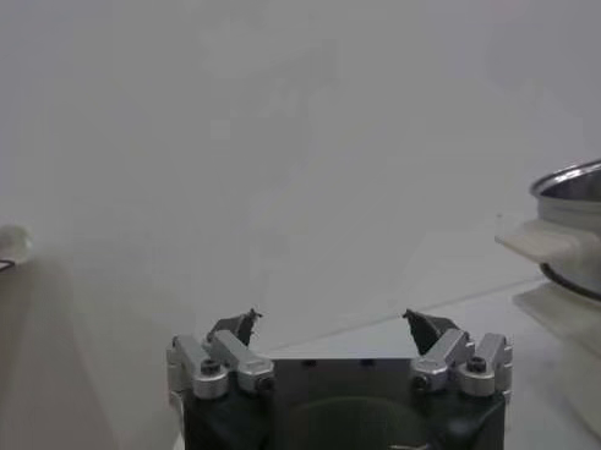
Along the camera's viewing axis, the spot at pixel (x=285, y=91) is 61.8 cm out.
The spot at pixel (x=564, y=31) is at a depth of 61.8 cm.
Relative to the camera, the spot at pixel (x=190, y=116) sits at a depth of 61.8 cm.
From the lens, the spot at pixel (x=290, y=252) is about 67.1 cm away.
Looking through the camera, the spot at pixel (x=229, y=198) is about 64.7 cm away.
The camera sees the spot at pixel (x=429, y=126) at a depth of 64.2 cm.
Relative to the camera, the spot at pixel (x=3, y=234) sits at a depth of 58.7 cm.
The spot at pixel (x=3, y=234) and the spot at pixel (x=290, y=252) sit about 42.4 cm from each other.
